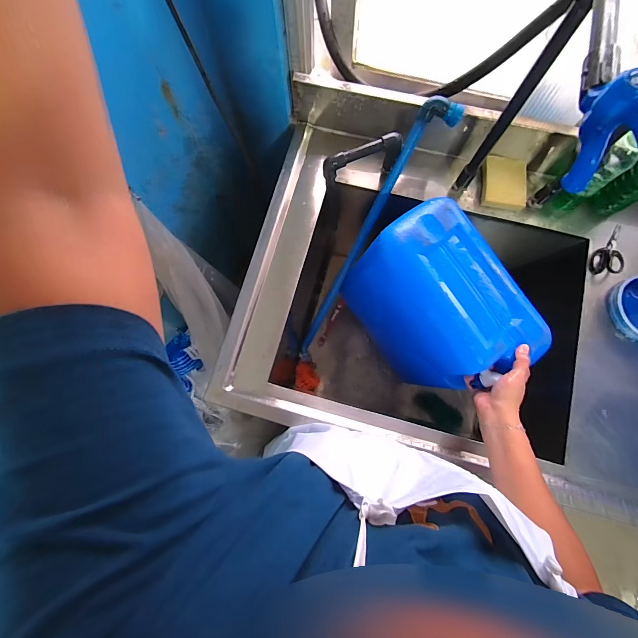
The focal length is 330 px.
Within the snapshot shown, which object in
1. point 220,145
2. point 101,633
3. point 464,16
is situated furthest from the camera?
point 220,145

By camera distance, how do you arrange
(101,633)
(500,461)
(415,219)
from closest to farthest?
(101,633), (500,461), (415,219)

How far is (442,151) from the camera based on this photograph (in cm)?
67.3

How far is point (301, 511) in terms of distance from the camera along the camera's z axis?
22.2 centimetres

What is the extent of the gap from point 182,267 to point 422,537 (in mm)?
575

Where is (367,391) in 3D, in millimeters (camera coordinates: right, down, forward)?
(134, 204, 926)

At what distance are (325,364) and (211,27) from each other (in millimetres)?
780

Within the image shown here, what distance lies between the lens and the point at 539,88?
1.802ft

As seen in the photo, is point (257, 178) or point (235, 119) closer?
point (235, 119)

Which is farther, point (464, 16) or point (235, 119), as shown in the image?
point (235, 119)

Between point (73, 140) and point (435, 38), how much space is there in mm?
760

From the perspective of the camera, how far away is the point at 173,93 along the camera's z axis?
0.550 meters

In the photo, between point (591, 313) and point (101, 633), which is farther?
point (591, 313)

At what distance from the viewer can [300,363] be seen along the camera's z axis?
923mm

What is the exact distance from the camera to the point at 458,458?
0.558 meters

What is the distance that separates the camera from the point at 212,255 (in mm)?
855

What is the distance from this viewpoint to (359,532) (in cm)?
23.2

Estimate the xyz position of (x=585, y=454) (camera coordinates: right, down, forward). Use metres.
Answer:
(0.448, 0.228, 0.553)

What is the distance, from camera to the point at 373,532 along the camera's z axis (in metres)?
0.236

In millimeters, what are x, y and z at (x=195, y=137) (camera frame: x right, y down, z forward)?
(-247, -363, 654)

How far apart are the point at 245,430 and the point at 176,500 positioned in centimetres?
61.1

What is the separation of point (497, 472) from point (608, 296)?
15.88 inches

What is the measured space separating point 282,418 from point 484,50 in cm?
76.7
